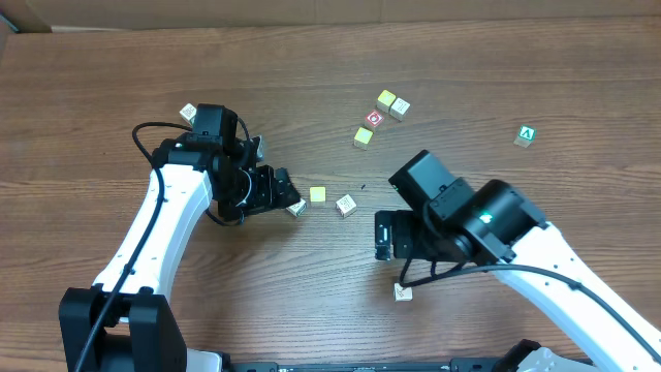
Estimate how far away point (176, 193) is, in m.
0.53
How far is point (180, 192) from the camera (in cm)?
52.8
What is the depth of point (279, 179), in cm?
74.5
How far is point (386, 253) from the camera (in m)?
0.65
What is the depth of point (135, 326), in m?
0.41
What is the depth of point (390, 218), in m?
0.65
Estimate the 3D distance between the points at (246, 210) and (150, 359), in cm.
33.4
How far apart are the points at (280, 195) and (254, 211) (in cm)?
4.8
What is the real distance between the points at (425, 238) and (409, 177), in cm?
9.9
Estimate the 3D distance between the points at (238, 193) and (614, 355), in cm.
49.7
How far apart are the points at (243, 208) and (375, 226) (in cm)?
21.8
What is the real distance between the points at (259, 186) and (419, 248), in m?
0.27
